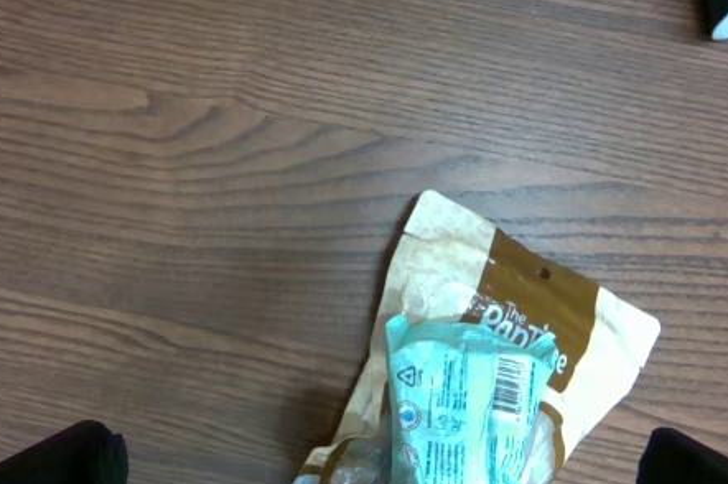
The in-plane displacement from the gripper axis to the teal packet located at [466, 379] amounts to 4.3 cm right and 8.2 cm down.
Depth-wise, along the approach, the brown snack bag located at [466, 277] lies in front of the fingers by 16.2 cm.
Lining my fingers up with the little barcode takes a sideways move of 6.1 cm right.
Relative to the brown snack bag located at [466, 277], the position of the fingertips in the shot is lower.
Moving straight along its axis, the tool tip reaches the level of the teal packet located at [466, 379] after 12.5 cm.
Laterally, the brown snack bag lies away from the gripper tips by 4.6 cm right.
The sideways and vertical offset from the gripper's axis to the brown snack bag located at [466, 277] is 4.6 cm right and 4.9 cm down.
